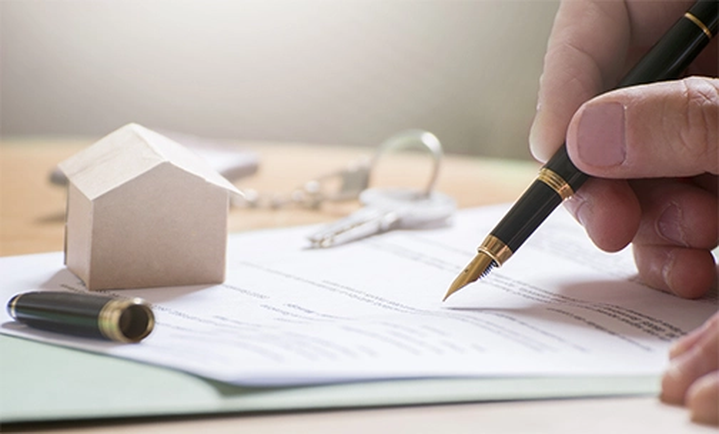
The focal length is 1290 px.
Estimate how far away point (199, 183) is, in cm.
45.3
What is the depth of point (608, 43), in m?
0.52
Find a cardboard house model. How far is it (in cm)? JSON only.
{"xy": [144, 213], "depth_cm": 44.9}
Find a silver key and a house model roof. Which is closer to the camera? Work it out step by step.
Silver key: at (387, 214), depth ≈ 56.4 cm
House model roof: at (133, 162), depth ≈ 45.6 cm
Compare the depths: 45.6 < 56.4
Answer: house model roof
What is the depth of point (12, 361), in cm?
38.7
